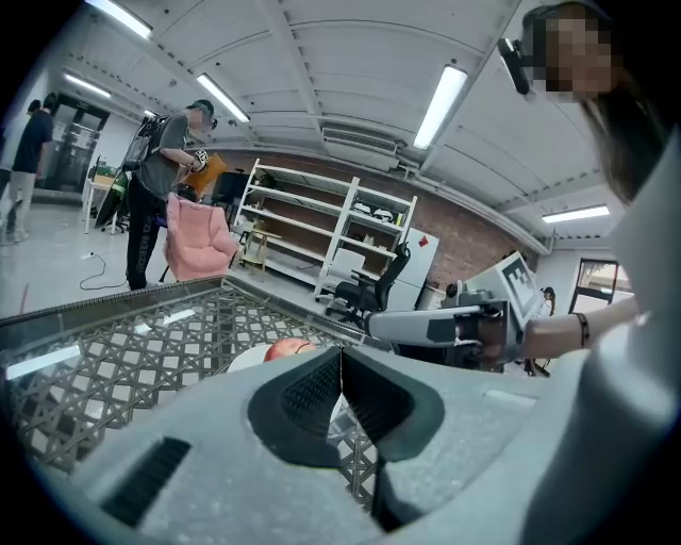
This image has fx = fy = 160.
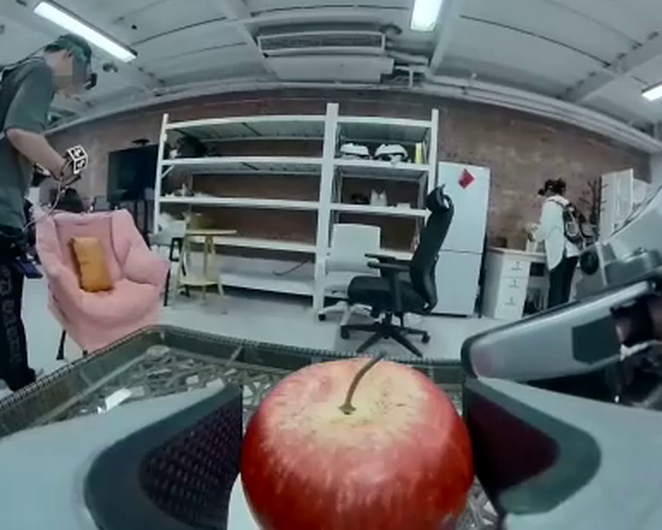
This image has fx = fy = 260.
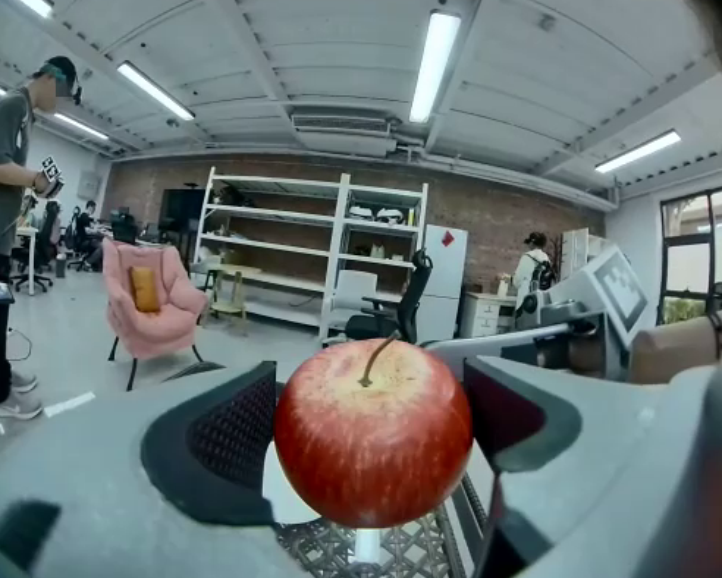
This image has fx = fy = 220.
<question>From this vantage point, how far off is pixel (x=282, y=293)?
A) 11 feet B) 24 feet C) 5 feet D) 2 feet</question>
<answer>A)</answer>
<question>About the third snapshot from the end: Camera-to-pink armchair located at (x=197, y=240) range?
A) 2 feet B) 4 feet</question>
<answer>B)</answer>
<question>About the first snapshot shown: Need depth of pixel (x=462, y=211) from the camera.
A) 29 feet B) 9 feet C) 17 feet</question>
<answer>B)</answer>
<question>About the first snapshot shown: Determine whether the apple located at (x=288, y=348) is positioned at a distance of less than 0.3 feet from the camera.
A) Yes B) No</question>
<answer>B)</answer>
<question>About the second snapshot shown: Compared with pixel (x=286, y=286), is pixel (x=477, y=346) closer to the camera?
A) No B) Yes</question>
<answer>B)</answer>
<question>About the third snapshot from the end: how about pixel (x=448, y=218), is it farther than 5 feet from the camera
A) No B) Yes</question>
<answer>B)</answer>
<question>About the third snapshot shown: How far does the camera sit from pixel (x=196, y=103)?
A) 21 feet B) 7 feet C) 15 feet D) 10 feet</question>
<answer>B)</answer>
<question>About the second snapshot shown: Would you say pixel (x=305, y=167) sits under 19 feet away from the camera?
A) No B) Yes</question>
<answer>B)</answer>
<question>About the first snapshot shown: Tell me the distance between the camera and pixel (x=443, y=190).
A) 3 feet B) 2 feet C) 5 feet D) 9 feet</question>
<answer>D)</answer>
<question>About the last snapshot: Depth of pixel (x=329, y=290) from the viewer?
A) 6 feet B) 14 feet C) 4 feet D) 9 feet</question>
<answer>D)</answer>
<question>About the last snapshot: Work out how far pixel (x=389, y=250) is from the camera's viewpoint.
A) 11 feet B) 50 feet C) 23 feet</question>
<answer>A)</answer>
